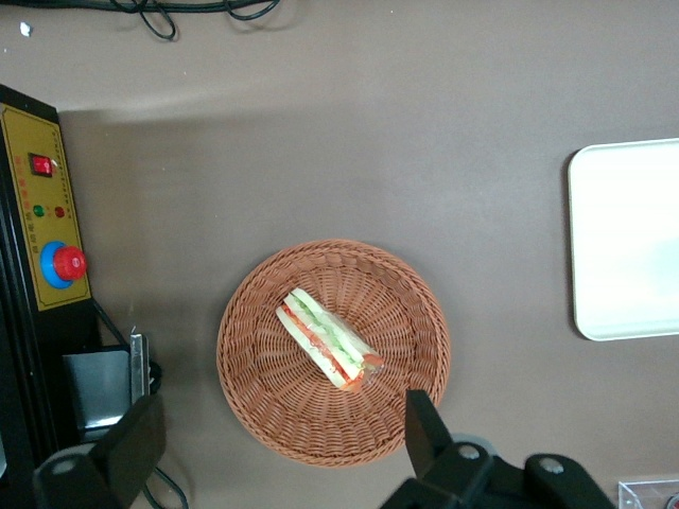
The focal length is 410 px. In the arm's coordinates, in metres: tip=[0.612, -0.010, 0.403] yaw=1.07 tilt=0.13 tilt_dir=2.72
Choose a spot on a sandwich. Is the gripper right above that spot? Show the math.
Sandwich: pixel (329, 339)
Where the gripper would land: (335, 289)
Error right in the image ~ -0.005 m
Error up in the image ~ -0.051 m
Image right, in the arm's axes = (cos(yaw), sin(yaw)) = (cos(1.07), sin(1.07)) = (0.480, 0.877)
Image up, in the arm's axes = (-sin(yaw), cos(yaw)) = (-0.877, 0.480)
Move = error right * image right + error up * image up = -0.005 * (0.480, 0.877) + (-0.051) * (-0.877, 0.480) = (0.042, -0.029) m
Goal = tip + move = (0.612, -0.010) + (0.042, -0.029) = (0.654, -0.039) m
Length of the move = sqrt(0.042**2 + (-0.029)**2) = 0.051 m
Lined up (within 0.02 m)? 0.051 >= 0.02, so no
